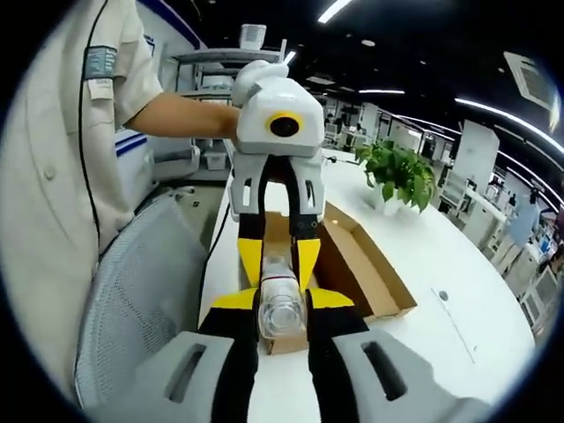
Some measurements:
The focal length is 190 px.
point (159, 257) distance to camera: 0.272 meters
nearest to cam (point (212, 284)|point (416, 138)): Point (212, 284)
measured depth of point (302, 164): 0.173 meters
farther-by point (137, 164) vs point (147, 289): 1.265 meters
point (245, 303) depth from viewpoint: 0.088 meters
